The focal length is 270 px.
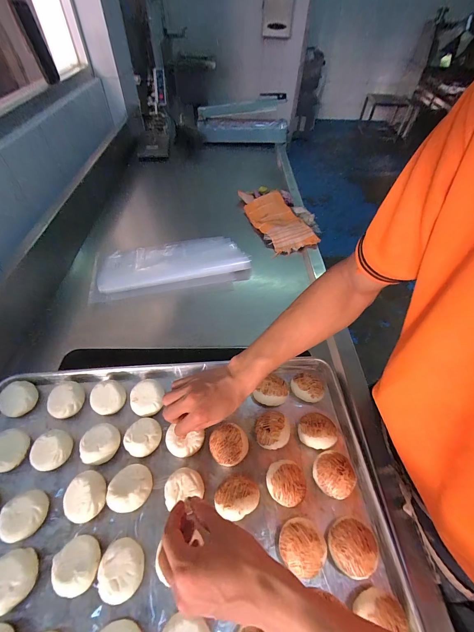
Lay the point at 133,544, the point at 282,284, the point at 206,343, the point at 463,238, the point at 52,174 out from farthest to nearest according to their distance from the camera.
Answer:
the point at 52,174
the point at 282,284
the point at 206,343
the point at 133,544
the point at 463,238

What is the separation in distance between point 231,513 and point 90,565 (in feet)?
0.581

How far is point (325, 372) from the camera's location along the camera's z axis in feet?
1.719

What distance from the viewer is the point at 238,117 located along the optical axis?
135.8 centimetres

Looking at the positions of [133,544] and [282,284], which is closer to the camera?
[133,544]

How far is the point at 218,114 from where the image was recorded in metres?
1.313

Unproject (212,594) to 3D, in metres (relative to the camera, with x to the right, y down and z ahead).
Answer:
(-0.021, 0.243, 0.234)

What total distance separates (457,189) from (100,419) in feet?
1.810

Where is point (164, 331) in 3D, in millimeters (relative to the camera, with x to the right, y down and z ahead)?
(-155, 33, 575)

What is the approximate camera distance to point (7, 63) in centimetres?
75.3

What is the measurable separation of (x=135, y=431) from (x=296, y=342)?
0.947 ft

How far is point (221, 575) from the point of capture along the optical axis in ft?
0.783

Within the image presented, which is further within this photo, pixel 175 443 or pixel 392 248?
pixel 175 443

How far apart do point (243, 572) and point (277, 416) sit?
8.56 inches

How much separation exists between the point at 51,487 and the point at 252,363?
0.355 m

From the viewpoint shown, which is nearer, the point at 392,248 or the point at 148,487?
the point at 392,248

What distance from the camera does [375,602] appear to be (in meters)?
0.307

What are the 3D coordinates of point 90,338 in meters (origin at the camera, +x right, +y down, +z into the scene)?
(-0.306, 0.047, 0.562)

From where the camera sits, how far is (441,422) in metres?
0.271

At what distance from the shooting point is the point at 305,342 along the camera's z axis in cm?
40.3

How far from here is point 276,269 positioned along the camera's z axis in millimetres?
752

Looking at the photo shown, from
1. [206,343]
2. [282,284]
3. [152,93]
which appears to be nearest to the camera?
[206,343]

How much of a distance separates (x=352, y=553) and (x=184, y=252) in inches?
26.13
